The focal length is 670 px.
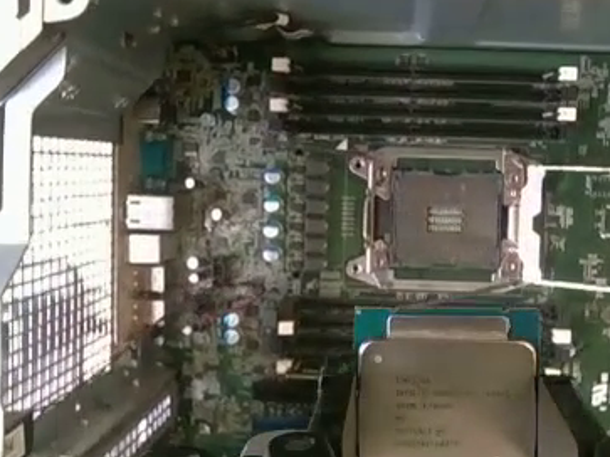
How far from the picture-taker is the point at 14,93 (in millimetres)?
236

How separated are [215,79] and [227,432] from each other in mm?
192

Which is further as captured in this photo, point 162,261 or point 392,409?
point 162,261

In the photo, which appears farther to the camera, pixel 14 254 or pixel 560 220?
pixel 560 220

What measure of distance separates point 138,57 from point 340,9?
88 millimetres

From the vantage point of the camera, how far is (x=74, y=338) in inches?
11.83

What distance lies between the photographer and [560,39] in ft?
0.997

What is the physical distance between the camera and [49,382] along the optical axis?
0.901ft

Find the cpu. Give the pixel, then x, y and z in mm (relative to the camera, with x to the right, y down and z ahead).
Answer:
(449, 430), at (35, 49, 161)

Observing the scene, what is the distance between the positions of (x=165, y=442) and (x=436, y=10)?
0.255 meters

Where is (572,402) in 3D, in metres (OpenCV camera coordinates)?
(0.057, 0.037, 0.137)

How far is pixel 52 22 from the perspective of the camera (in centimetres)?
21.9

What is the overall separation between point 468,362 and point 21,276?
0.165m

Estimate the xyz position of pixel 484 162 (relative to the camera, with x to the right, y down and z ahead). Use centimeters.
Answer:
(9.6, -3.5, 34.3)

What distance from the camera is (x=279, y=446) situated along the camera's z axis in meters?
0.110

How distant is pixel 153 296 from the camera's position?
0.360 metres

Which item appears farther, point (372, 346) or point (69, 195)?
point (69, 195)

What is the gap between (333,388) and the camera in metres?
0.147
